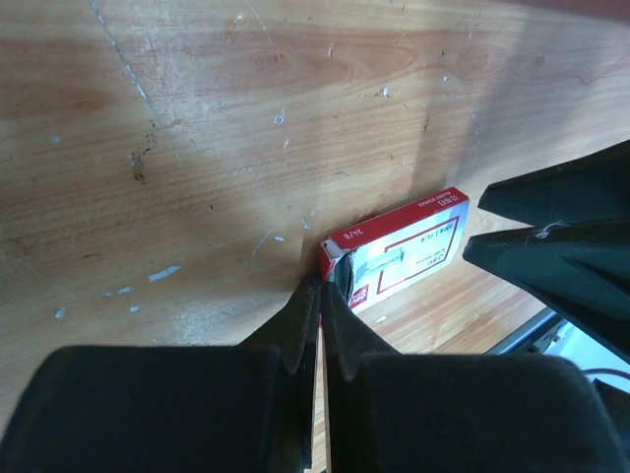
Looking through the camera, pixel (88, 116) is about 7.9 centimetres away.
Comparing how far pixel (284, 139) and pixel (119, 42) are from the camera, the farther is pixel (284, 139).
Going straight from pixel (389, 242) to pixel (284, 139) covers 6.0 centimetres.
